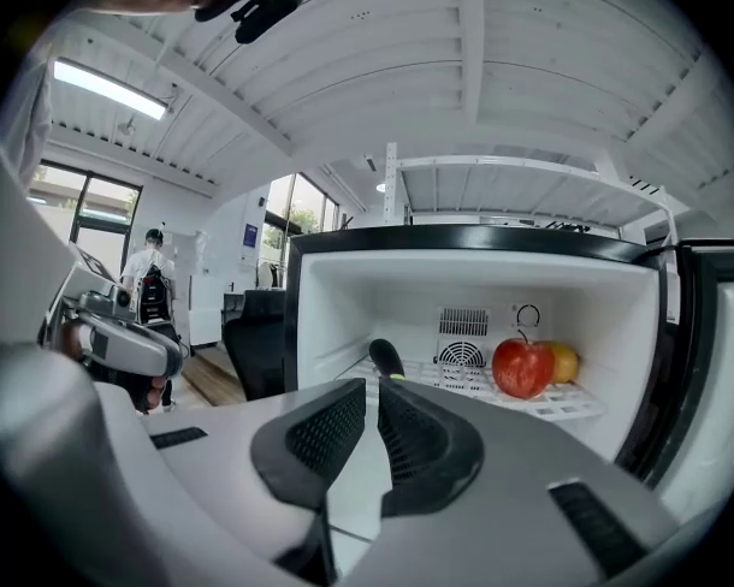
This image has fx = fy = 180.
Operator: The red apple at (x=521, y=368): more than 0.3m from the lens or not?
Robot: no
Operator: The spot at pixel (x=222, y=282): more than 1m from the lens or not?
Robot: yes
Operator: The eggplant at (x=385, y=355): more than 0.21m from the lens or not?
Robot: yes
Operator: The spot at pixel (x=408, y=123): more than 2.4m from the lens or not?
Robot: no
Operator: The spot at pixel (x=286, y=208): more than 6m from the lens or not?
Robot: no
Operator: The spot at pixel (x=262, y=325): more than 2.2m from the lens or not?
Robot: no
